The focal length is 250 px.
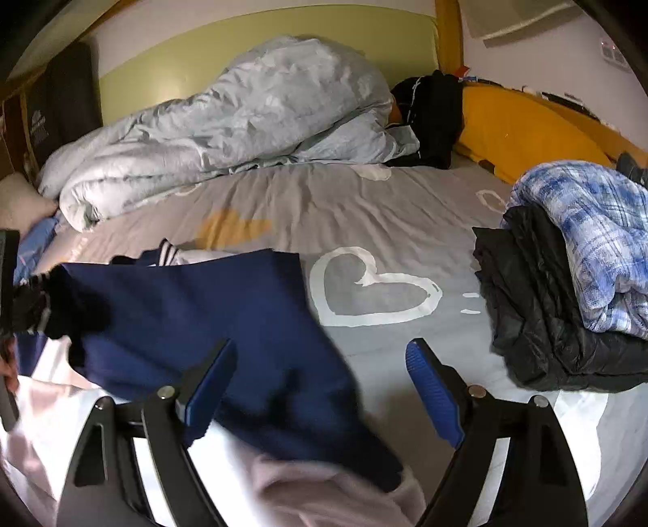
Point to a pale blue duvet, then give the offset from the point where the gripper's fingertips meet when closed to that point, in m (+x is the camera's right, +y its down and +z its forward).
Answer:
(223, 114), offset (-0.251, -0.437, 0.368)

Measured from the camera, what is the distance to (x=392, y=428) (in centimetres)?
14.4

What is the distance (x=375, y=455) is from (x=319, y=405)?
54 millimetres

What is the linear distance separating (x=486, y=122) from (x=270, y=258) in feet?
2.090

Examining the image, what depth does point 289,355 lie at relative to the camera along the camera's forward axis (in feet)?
0.615

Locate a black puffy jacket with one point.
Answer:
[539, 315]

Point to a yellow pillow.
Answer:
[518,125]

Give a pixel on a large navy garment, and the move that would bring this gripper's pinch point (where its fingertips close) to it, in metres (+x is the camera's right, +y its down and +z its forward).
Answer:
(195,292), offset (-0.134, -0.016, 0.107)

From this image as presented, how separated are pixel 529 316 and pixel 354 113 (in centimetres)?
52.8

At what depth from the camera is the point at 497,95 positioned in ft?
1.269

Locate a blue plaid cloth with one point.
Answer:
(587, 234)

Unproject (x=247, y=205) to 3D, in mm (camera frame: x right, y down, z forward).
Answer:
(-134, -120, 421)

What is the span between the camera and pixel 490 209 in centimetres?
35.4

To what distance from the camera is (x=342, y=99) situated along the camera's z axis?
1.469ft

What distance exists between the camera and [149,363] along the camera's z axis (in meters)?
0.180

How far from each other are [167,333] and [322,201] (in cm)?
30.4

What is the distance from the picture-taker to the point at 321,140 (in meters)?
0.506

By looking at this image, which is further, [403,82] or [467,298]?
[403,82]

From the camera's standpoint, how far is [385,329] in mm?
208

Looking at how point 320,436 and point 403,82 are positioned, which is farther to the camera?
point 403,82

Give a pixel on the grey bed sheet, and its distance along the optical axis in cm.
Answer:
[364, 211], 35.9 cm

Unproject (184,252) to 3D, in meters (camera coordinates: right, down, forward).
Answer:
(-0.191, -0.028, 0.307)

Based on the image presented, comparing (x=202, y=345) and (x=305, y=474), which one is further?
(x=202, y=345)
